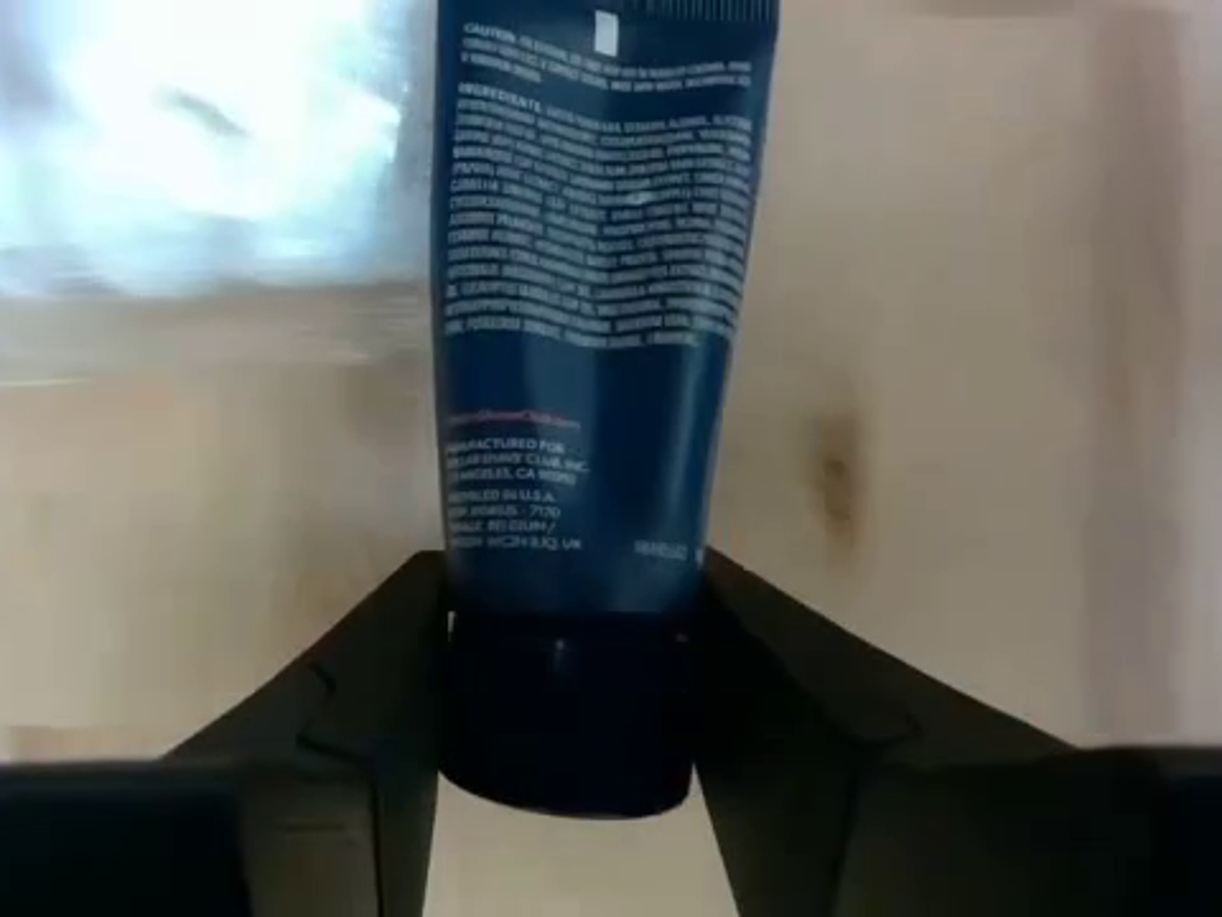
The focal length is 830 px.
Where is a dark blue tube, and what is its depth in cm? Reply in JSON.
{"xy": [576, 281], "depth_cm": 8.8}
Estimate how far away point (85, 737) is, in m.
0.130
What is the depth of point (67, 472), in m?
0.131
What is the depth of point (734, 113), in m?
0.087
